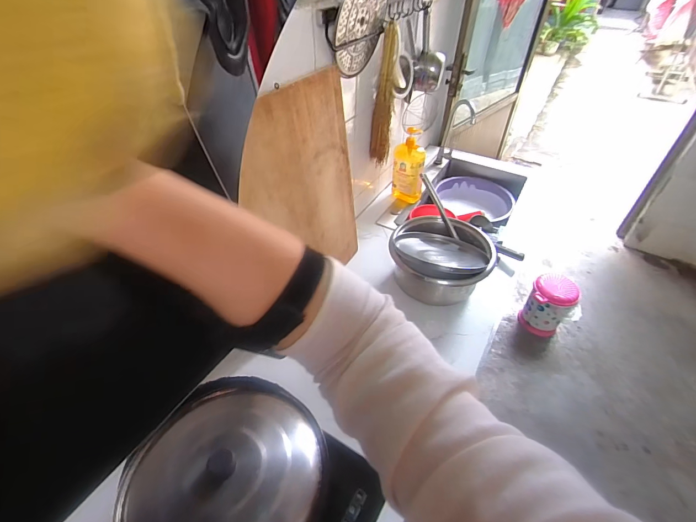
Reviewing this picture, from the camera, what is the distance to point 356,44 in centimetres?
95.5

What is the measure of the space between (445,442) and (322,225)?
0.821 meters

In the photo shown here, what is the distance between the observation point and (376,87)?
112.9cm

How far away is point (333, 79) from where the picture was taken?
0.879 metres

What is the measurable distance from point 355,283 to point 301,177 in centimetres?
64.3

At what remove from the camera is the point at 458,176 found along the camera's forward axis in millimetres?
1849

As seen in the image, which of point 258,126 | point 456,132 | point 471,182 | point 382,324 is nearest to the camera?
point 382,324

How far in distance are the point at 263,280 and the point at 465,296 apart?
2.989 feet

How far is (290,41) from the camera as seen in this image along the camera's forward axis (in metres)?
0.772

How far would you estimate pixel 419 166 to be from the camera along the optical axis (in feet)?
4.399

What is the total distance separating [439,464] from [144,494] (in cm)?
55.8

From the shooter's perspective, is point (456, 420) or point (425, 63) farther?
point (425, 63)

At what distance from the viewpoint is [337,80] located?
2.946 ft

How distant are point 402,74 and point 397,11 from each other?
0.177m

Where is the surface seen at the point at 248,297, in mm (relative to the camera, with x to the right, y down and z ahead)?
(-66, 24, 238)

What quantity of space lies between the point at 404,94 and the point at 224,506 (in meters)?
1.236

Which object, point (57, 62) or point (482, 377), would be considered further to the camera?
point (482, 377)

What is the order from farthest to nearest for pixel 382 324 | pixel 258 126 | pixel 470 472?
pixel 258 126, pixel 382 324, pixel 470 472

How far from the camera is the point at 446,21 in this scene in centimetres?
163.0

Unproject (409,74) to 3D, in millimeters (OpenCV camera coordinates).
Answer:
(208, -632, 1215)

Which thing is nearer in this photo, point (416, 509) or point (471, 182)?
point (416, 509)

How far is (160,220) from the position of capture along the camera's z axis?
21.3 centimetres

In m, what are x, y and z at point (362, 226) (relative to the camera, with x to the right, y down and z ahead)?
(0.057, -0.137, 1.423)
